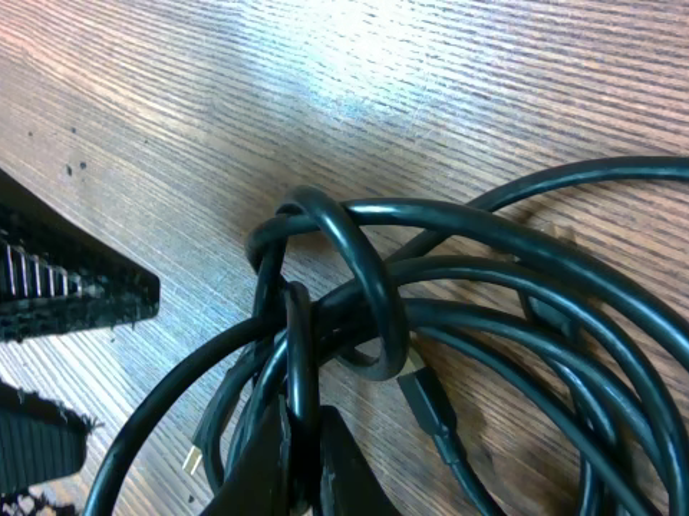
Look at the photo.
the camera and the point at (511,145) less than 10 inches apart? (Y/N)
Y.
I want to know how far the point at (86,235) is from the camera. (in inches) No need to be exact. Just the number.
5
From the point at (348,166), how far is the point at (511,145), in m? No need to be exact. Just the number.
0.05
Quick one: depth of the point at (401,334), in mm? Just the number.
94
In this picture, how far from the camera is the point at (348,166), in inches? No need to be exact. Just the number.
6
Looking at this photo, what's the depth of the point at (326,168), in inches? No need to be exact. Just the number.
6
